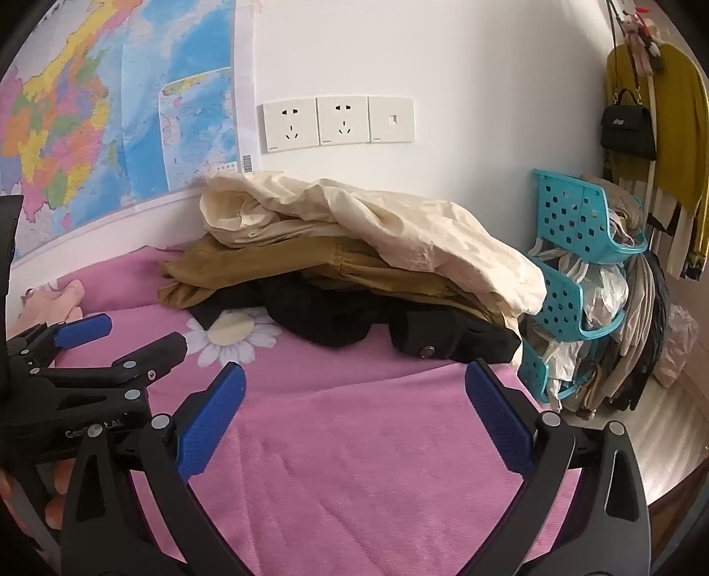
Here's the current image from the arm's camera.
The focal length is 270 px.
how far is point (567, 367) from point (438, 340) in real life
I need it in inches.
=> 21.4 in.
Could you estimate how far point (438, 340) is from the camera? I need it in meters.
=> 0.235 m.
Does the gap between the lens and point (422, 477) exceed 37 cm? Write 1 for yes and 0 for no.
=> 0
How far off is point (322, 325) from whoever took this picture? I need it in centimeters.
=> 28.3 cm.
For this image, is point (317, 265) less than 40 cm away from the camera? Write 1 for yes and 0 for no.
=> 1
